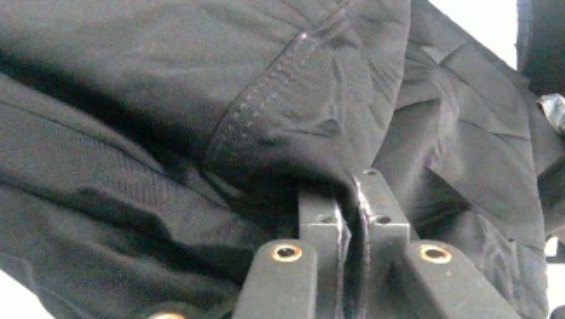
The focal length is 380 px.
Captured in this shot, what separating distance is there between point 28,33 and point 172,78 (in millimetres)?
29

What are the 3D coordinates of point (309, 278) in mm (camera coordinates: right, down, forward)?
(5, 20, 63)

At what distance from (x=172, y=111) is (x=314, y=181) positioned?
0.120ft

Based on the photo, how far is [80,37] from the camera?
0.267 feet

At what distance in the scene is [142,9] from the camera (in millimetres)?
92

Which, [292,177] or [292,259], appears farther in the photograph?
[292,177]

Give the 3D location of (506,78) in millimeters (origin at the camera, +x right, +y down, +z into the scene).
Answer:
(144, -52, 233)

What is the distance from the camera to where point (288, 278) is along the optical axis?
0.207ft

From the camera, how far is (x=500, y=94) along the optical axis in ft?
0.723

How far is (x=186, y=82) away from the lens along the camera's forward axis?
8.4 centimetres

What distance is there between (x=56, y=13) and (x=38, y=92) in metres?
0.019

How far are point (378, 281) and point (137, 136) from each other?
60mm

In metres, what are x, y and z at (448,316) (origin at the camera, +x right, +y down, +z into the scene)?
(0.024, 0.022, 0.052)

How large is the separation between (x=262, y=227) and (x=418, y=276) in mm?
39

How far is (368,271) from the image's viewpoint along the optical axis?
7.6 cm

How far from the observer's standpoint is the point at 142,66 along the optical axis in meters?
0.082

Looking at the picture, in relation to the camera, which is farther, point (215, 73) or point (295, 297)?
point (215, 73)

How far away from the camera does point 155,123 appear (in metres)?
0.083

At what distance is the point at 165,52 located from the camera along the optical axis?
0.284 ft

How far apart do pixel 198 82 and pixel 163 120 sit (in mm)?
11

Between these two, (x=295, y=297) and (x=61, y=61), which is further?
(x=61, y=61)
